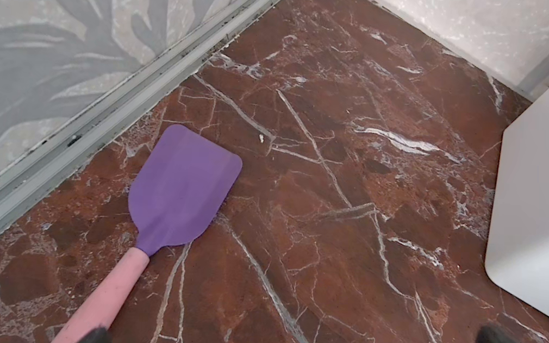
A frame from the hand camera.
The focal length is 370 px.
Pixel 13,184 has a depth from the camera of 348 millimeters.
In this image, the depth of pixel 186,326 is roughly 276 millimeters.
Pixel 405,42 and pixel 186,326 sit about 408 millimeters from each other.
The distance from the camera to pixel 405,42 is 472 millimeters.
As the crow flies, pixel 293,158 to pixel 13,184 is 256 millimeters.
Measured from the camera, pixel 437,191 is 372 millimeters away.
